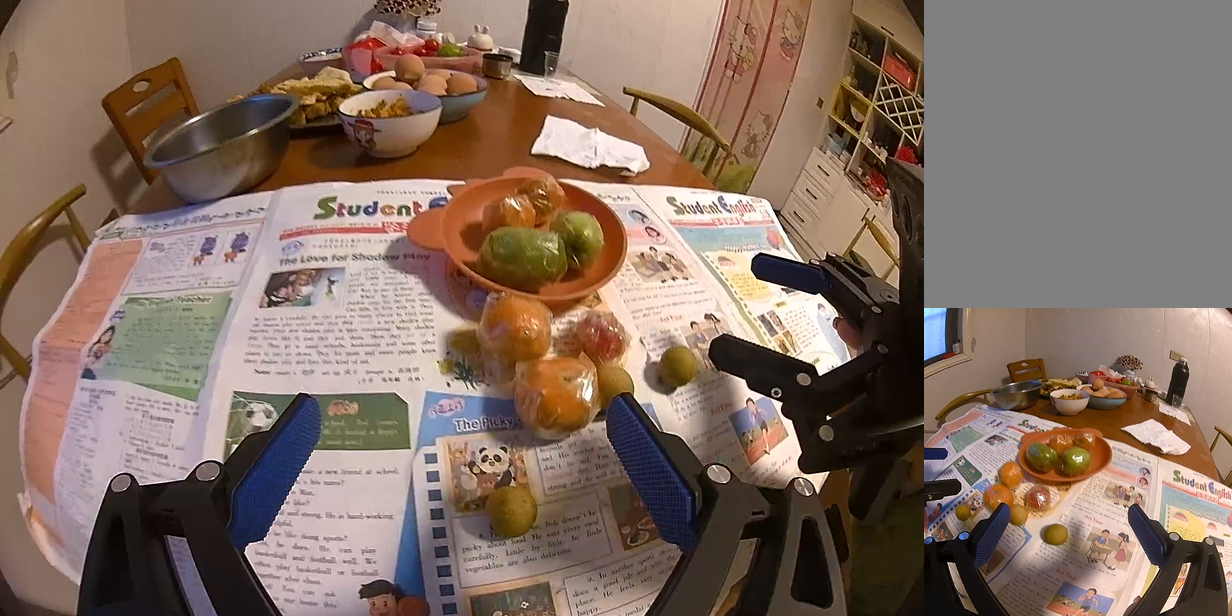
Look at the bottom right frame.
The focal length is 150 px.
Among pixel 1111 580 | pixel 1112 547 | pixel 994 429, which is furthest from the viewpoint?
pixel 994 429

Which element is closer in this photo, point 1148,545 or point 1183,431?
point 1148,545

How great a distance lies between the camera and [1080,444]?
259 millimetres

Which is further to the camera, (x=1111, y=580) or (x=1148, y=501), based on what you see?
(x=1148, y=501)

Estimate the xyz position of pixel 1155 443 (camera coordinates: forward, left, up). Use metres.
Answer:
(0.320, -0.188, 0.045)

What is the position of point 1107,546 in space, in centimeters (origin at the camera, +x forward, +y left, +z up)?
(15.5, -3.7, -10.2)

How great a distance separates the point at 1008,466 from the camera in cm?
19.1

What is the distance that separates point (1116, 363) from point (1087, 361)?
27.2 centimetres

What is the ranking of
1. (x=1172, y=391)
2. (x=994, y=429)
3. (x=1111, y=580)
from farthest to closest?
1. (x=1172, y=391)
2. (x=994, y=429)
3. (x=1111, y=580)

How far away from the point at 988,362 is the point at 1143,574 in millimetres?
1438

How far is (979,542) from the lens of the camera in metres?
0.057

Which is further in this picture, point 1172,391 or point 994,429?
point 1172,391

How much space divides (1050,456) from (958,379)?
111.4 centimetres

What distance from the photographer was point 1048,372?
1213 mm

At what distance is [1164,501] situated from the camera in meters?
0.207

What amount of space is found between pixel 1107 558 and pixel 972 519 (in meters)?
0.187

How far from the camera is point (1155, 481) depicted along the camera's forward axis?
239 mm

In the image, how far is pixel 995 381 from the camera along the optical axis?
99.4cm

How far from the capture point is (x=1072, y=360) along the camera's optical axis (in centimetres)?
105.7

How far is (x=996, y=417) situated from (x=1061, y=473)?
31.7cm

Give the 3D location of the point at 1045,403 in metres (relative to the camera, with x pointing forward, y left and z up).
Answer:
(0.486, 0.112, 0.210)

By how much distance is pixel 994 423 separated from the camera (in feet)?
1.197

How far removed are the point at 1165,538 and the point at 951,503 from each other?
0.278 m
